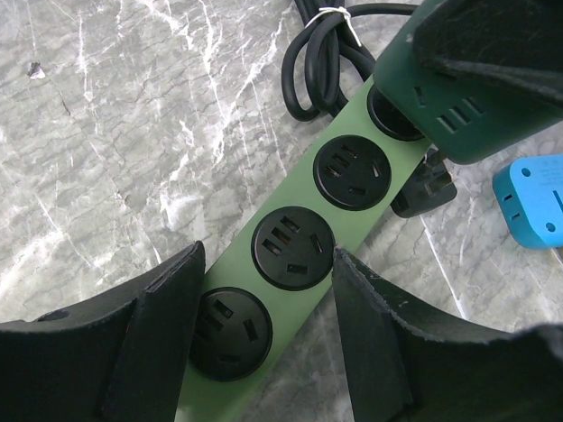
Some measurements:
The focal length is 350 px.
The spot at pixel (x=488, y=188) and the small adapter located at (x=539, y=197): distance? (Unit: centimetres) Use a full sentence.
The estimated distance from the small adapter located at (x=539, y=197) to the spot at pixel (x=488, y=188) is 2.8 cm.
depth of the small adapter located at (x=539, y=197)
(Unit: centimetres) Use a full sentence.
The range from the camera to the small adapter located at (x=539, y=197) is 20.8 cm.
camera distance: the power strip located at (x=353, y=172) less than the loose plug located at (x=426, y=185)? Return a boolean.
true
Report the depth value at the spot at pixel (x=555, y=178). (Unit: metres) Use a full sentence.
The spot at pixel (x=555, y=178) appears at a camera distance of 0.214 m.
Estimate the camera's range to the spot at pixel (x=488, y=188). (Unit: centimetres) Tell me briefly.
The spot at pixel (x=488, y=188) sits 22.6 cm from the camera.
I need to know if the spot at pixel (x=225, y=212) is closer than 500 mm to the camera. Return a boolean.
true
